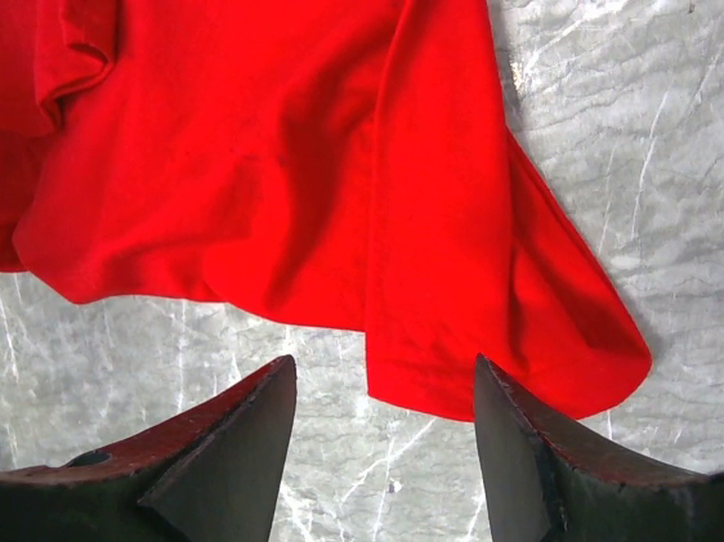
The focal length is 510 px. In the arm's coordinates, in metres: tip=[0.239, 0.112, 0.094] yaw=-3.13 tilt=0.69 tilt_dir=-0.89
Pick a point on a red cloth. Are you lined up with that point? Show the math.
Red cloth: pixel (303, 161)
Spot straight below the gripper: (469, 298)
Error right in the image ≈ -0.071 m
Error up in the image ≈ 0.054 m
Image right, in the arm's axes = (cos(yaw), sin(yaw)) = (cos(-3.13), sin(-3.13)) = (-1.000, -0.012)
Image up, in the arm's axes = (-sin(yaw), cos(yaw)) = (0.012, -1.000)
Move = error right × image right + error up × image up = -0.071 × (-1.000, -0.012) + 0.054 × (0.012, -1.000) = (0.072, -0.053) m
Goal = tip + move = (0.239, 0.112) + (0.072, -0.053) = (0.311, 0.059) m
Length of the move = √(0.072² + (-0.053)²) = 0.089 m
Lined up (within 0.02 m)? 0.089 ≥ 0.02, so no
